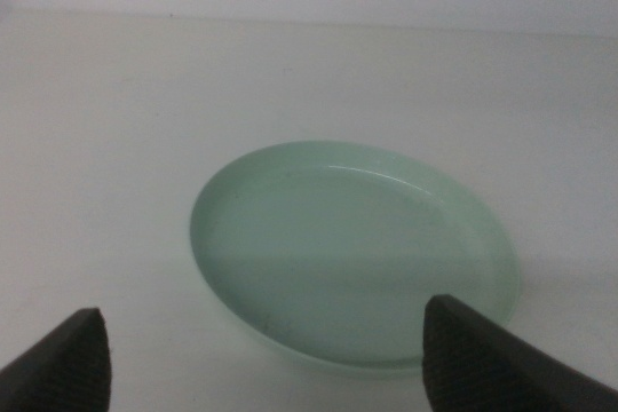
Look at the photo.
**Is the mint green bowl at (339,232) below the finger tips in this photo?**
no

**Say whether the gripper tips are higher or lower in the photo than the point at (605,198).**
lower

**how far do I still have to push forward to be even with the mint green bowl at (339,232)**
18.8 cm

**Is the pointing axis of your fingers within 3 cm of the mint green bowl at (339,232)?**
no

